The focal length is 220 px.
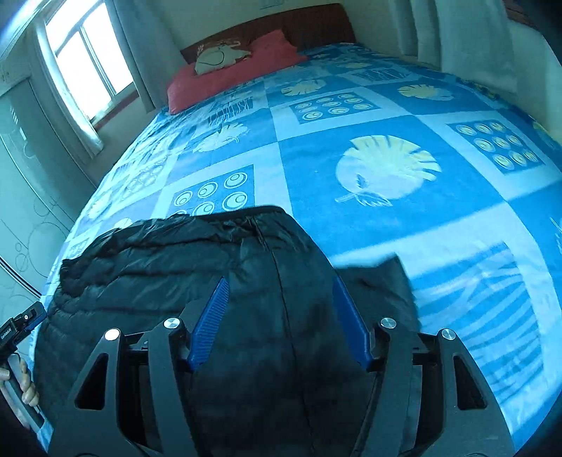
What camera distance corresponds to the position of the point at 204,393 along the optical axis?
120 mm

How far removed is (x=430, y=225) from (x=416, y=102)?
316mm

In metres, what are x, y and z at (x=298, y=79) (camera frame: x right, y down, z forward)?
(0.058, -0.510, 0.623)

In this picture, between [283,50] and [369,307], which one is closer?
[369,307]

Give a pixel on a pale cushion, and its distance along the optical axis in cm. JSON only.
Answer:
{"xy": [220, 58], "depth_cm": 88.2}

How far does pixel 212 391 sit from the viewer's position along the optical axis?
0.121m

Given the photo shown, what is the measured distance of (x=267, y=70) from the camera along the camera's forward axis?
34.15 inches

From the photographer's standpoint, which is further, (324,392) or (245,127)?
(245,127)

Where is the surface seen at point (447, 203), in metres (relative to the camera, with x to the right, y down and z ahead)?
(0.169, -0.024, 0.172)

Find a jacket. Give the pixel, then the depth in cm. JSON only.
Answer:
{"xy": [379, 281], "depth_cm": 15.0}

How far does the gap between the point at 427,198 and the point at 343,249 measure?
107 mm

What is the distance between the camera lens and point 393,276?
5.87 inches

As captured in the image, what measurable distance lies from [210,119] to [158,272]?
538 mm

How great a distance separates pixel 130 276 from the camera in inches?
8.47

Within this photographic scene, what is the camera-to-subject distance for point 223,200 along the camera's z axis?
0.286m

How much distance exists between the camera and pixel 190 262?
0.212 metres

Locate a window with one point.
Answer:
(81,60)

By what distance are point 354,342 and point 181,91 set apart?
4.373 ft

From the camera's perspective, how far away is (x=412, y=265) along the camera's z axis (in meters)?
0.152

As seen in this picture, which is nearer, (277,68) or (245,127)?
(245,127)
